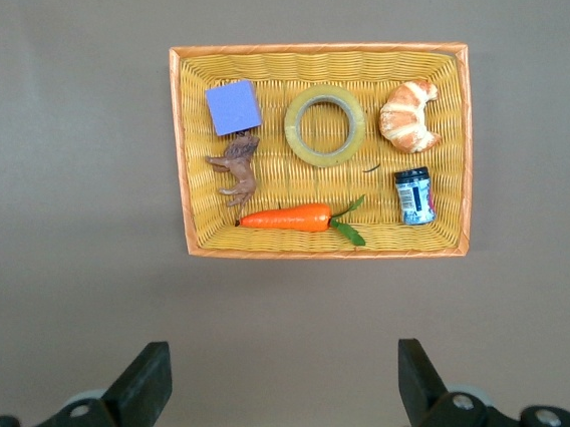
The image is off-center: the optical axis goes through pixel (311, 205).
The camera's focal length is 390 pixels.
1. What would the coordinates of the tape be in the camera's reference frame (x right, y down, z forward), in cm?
(1.4, -15.3, 53.3)
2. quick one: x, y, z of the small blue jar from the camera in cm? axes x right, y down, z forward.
(14.2, -3.1, 54.2)
